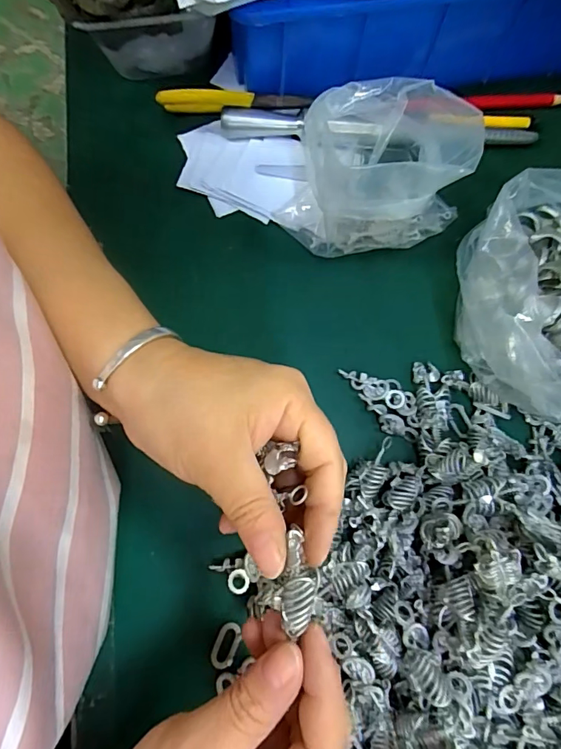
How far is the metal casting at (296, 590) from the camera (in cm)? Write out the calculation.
Edge pixels: (300, 528), (290, 639)
True size ≈ 4.4 cm
Apparent size = √((300 − 290)² + (639 − 528)²) = 111 px
Focal length ≈ 450 px
Distance from the camera = focal length × true size ÷ apparent size = 450 × 4.4 ÷ 111 = 17.8 cm
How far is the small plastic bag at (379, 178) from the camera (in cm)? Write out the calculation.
Edge pixels: (302, 149), (484, 149)
True size ≈ 11.9 cm
Apparent size = 484 − 302 = 182 px
Distance from the camera = focal length × true size ÷ apparent size = 450 × 11.9 ÷ 182 = 29.4 cm
